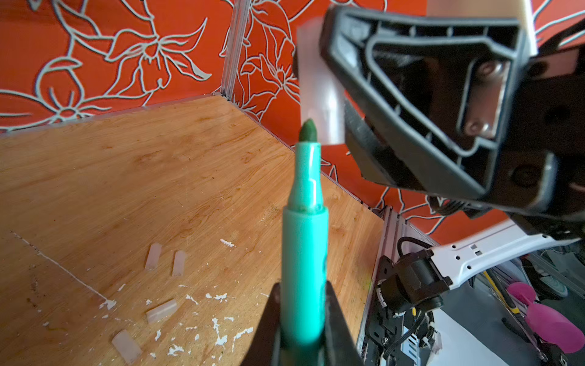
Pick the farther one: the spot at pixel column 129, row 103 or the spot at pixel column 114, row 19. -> the spot at pixel column 129, row 103
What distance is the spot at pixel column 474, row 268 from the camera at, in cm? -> 33.7cm
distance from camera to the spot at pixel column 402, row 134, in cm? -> 7.1cm
